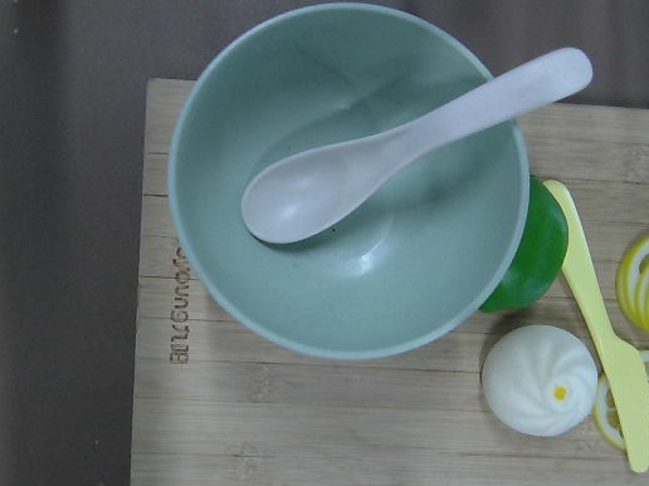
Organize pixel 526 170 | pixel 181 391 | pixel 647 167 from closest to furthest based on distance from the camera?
pixel 526 170
pixel 181 391
pixel 647 167

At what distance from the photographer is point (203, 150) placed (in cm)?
23.0

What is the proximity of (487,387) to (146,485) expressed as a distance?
0.19 meters

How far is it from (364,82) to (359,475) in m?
0.21

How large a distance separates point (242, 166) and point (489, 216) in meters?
0.11

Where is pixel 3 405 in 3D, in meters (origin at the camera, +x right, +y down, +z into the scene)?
(-0.183, 0.092, 0.322)

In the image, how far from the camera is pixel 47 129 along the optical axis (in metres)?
0.32

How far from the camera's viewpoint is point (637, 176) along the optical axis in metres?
0.34

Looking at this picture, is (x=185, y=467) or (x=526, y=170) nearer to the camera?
(x=526, y=170)

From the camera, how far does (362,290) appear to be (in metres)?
0.26

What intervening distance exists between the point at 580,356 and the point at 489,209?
0.12 m

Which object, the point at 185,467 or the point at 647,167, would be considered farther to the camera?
the point at 647,167

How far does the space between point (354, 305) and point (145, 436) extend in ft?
0.49

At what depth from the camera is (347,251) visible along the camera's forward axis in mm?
271

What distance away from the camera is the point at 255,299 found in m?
0.23

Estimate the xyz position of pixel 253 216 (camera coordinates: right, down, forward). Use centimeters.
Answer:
(-3.1, -1.2, 25.6)

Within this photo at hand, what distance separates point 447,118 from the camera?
0.741ft

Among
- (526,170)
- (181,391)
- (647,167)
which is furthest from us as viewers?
(647,167)

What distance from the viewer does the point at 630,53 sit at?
0.35 m

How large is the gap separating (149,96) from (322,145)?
10.8 cm

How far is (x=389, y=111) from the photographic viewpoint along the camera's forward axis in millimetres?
266

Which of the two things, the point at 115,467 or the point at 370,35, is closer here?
the point at 370,35

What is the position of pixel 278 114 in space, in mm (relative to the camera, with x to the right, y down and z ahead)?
(-20, -57, 259)
